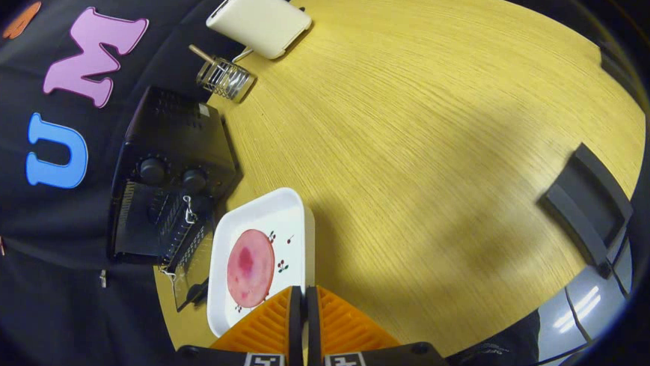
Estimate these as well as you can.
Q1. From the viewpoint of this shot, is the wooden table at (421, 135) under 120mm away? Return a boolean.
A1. false

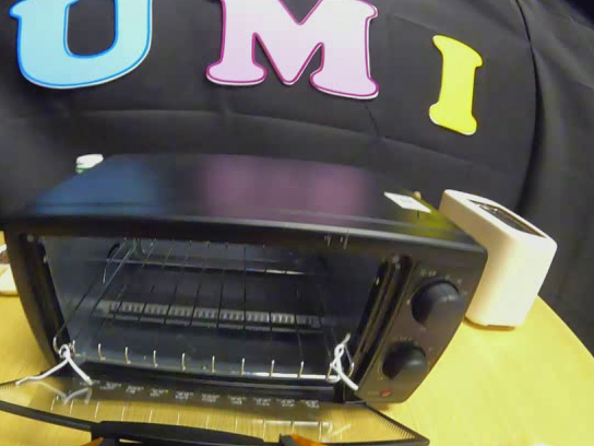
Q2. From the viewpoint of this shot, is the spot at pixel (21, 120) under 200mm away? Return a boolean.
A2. false

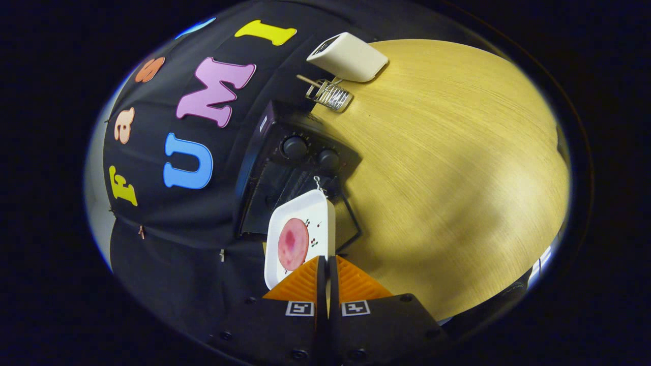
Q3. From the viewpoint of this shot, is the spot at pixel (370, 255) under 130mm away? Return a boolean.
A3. false

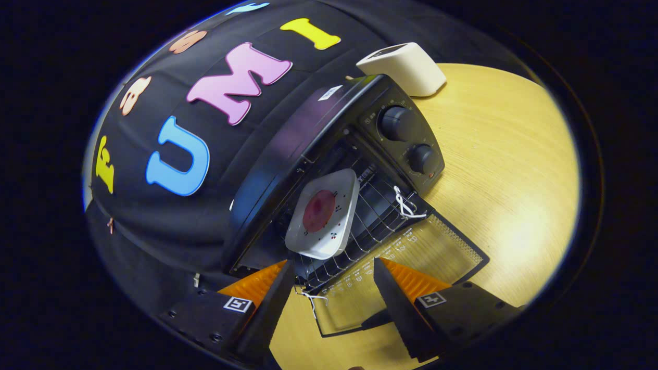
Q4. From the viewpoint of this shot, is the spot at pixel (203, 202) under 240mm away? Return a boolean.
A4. false

